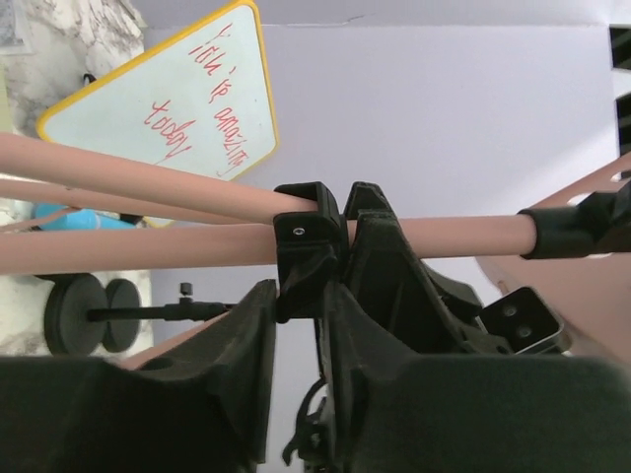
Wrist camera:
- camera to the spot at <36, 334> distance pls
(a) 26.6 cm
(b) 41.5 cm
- (b) 41.5 cm
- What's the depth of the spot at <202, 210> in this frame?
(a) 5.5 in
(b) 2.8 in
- (a) 5.5 in
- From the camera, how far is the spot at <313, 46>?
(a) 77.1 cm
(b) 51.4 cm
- (a) 77.1 cm
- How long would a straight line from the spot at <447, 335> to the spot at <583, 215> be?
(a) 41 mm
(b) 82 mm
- (b) 82 mm
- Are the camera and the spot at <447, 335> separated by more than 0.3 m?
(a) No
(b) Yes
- (a) No
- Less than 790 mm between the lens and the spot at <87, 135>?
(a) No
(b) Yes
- (b) Yes
